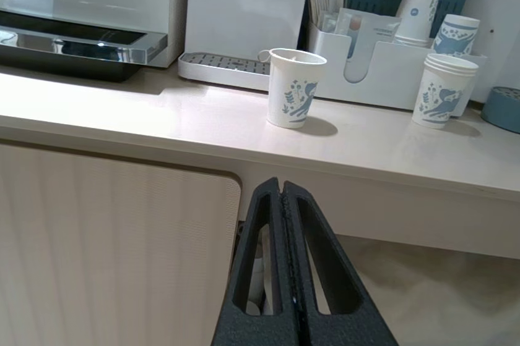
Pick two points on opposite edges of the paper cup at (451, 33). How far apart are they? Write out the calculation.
Actual span ≈ 5.6 cm
Opposite edges: (438, 30), (473, 40)
Span in the image = √((473 − 438)² + (40 − 30)²) = 36 px
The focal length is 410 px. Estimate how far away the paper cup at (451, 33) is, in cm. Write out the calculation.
Distance from the camera = focal length × actual span / span in the image = 410 × 5.6 / 36 = 63.8 cm
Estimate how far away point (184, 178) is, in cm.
49.3
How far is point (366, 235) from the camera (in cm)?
54.5
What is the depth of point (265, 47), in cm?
71.1
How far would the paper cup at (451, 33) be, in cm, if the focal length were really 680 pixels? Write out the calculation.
Distance from the camera = focal length × actual span / span in the image = 680 × 5.6 / 36 = 105.8 cm
